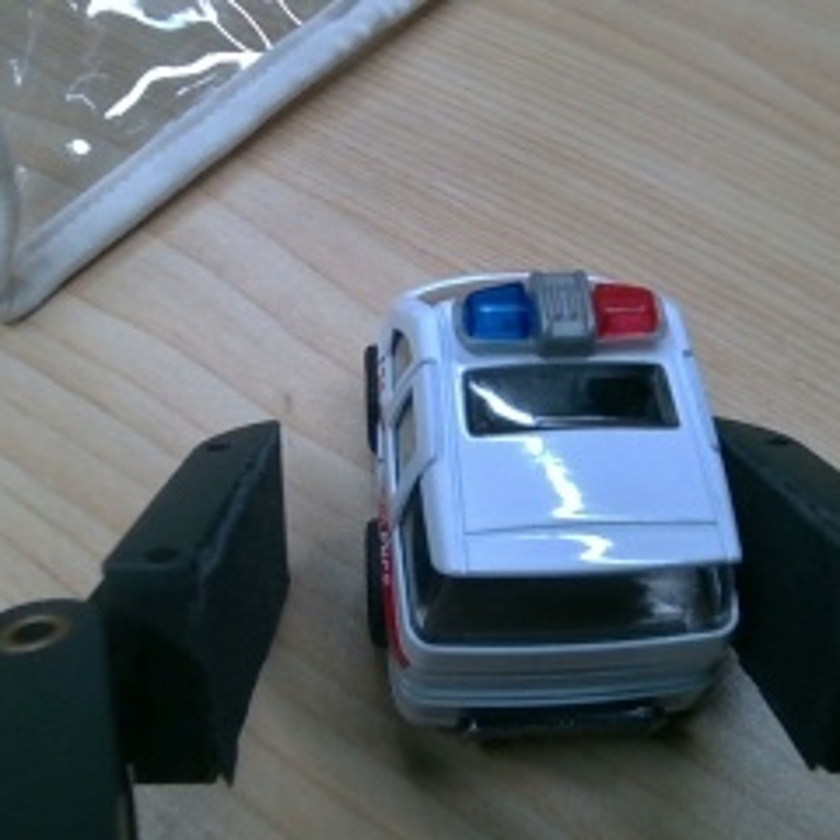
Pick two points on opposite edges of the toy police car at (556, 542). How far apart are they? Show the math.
True size: about 5.3 cm
Endpoints: (556, 274), (556, 733)
Apparent size = 733 - 274 = 459 px
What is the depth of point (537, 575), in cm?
6.7
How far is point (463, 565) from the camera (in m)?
0.067
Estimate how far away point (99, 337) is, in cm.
12.8
